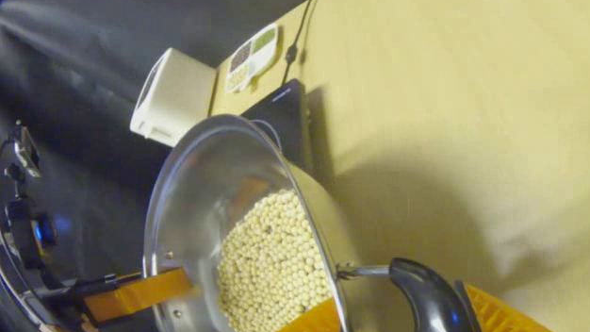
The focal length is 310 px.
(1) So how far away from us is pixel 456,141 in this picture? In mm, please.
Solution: Depth: 258 mm.
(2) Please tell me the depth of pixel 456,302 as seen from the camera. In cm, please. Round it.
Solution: 8 cm from the camera.
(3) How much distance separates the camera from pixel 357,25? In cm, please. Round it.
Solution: About 43 cm from the camera.
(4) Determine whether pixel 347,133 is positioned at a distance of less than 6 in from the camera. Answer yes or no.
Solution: no
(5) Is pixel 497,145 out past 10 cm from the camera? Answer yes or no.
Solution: yes
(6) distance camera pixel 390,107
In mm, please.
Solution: The camera is 324 mm from pixel 390,107.
